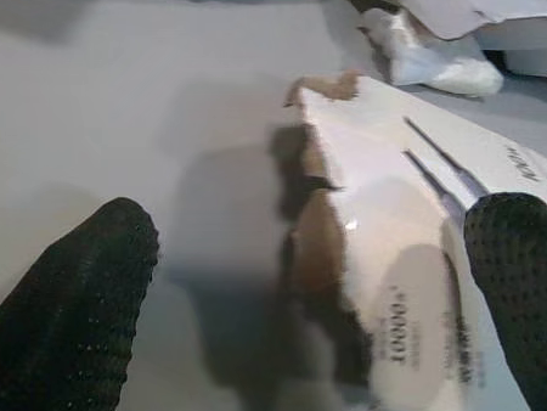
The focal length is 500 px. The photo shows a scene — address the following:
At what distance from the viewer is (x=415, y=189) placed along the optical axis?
12.1 centimetres

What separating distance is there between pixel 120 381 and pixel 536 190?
0.415 feet

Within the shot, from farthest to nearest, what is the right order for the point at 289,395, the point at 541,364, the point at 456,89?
the point at 456,89 → the point at 289,395 → the point at 541,364

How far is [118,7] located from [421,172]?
126 mm

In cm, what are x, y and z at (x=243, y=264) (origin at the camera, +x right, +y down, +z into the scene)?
(-0.8, 1.5, 12.7)

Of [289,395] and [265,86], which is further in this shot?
[265,86]

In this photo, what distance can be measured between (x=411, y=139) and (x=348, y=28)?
0.413 feet

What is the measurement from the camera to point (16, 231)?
10.8cm

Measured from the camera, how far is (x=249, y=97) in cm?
17.6

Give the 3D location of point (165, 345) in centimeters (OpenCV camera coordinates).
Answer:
(-2.3, 3.0, 10.6)

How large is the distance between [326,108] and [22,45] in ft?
0.308

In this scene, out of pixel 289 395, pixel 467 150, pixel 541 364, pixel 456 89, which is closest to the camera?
pixel 541 364

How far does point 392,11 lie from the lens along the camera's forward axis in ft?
0.884

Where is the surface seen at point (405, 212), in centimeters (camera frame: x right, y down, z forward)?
(3.1, 0.2, 11.7)

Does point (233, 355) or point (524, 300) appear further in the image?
point (233, 355)

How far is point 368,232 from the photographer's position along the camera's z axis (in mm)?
110

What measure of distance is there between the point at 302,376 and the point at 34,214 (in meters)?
0.071

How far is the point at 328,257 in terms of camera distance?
0.364 feet

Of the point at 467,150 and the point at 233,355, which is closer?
the point at 233,355

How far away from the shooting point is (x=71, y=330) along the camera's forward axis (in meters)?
0.065

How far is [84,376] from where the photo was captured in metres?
0.068

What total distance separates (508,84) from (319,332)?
0.748ft

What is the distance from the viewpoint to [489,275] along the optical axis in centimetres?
9.2
